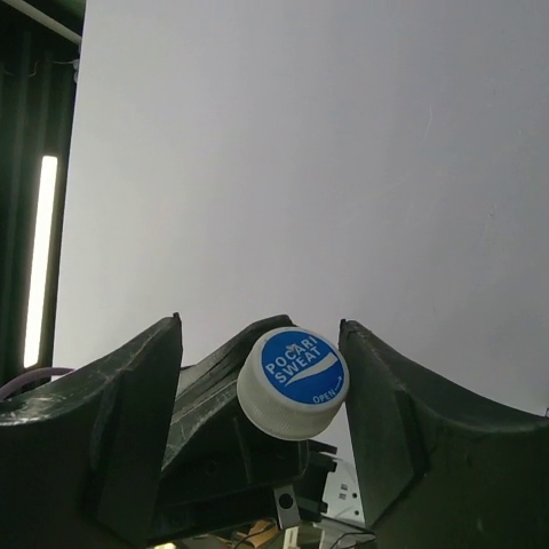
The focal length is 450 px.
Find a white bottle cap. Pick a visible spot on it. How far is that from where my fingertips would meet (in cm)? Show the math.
Where the fingertips would meet: pixel (257, 328), depth ~ 14.9 cm
White bottle cap: pixel (293, 382), depth ~ 11.7 cm
Ahead = object depth - fingertip depth = 11.7 - 14.9 = -3.2 cm
Right of the fingertips ~ 1.0 cm
Down from the fingertips ~ 1.0 cm
Total distance = sqrt(ahead**2 + right**2 + down**2) = sqrt((-3.2)**2 + 1.0**2 + 1.0**2) = 3.5 cm
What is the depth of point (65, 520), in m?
0.068
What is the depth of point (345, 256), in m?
0.756
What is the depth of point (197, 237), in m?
0.806
